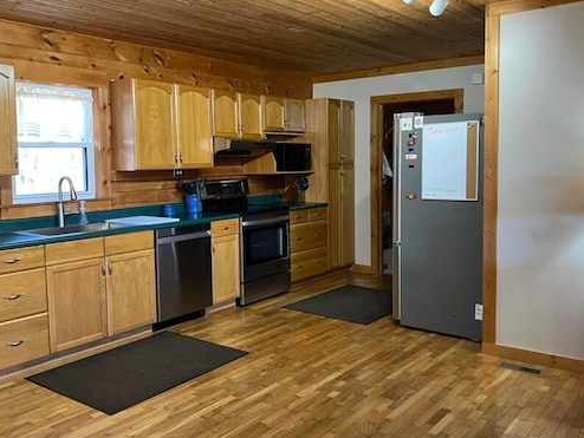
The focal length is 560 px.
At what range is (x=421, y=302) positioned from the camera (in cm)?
443

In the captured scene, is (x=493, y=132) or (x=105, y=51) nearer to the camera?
(x=493, y=132)

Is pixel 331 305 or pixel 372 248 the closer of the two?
pixel 331 305

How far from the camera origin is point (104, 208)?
182 inches

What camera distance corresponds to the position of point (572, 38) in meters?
3.45

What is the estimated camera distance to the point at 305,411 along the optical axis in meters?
3.09

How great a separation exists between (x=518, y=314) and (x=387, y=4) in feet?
7.38

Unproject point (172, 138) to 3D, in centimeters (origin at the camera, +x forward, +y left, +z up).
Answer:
(476, 103, 69)

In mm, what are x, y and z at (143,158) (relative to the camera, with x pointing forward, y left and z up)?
(4539, 1220, 496)

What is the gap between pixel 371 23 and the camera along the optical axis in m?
4.20

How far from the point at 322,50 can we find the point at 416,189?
1.75 metres

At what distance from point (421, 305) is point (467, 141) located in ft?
4.35

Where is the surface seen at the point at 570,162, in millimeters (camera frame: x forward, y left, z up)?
(3518, -1733, 355)

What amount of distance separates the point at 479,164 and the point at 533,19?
1.01m

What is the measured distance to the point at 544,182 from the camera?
3610mm

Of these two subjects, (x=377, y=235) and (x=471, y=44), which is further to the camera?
(x=377, y=235)

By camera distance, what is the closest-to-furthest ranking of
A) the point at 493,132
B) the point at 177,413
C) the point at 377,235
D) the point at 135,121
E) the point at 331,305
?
the point at 177,413 → the point at 493,132 → the point at 135,121 → the point at 331,305 → the point at 377,235

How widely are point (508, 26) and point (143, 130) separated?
9.26 ft

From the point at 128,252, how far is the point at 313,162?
111 inches

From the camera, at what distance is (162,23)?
13.1 ft

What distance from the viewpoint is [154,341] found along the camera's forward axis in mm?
4258

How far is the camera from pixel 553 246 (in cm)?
362

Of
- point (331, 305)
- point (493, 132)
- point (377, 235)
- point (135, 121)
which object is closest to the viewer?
point (493, 132)
